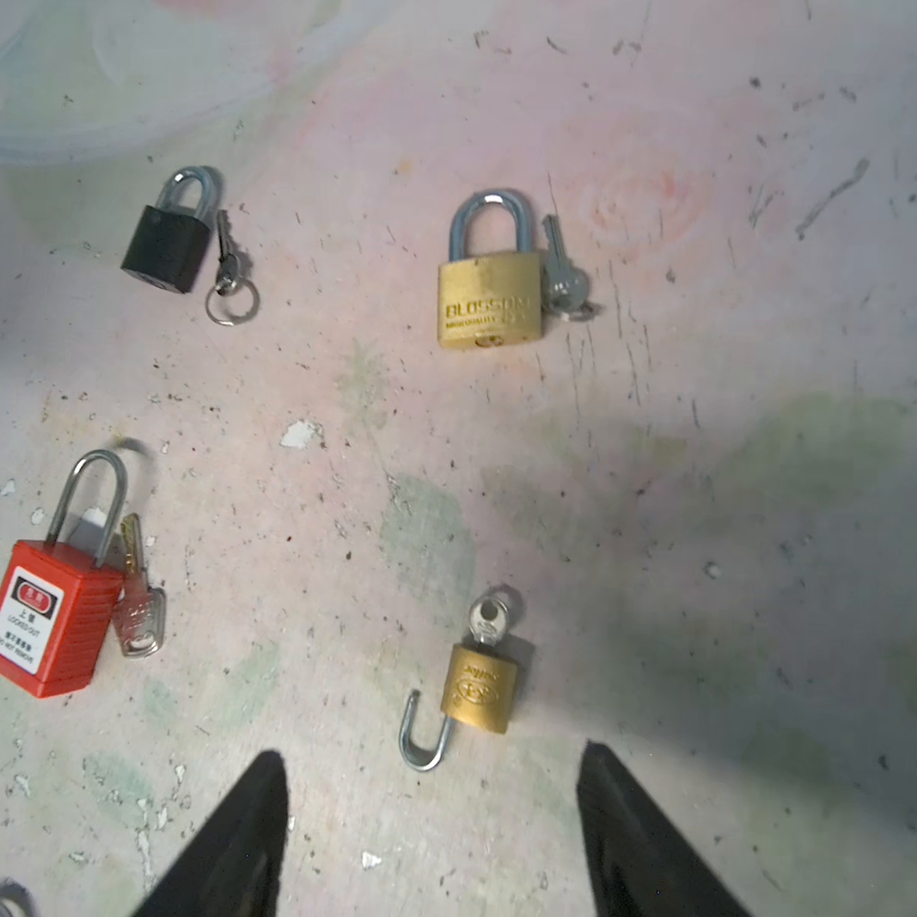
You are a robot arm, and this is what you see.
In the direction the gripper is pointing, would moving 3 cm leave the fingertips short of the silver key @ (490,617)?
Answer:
yes
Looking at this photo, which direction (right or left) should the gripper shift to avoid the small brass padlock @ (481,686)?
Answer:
left
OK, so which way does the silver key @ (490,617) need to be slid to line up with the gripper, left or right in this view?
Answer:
left
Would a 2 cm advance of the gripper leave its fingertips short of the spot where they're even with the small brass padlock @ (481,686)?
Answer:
yes
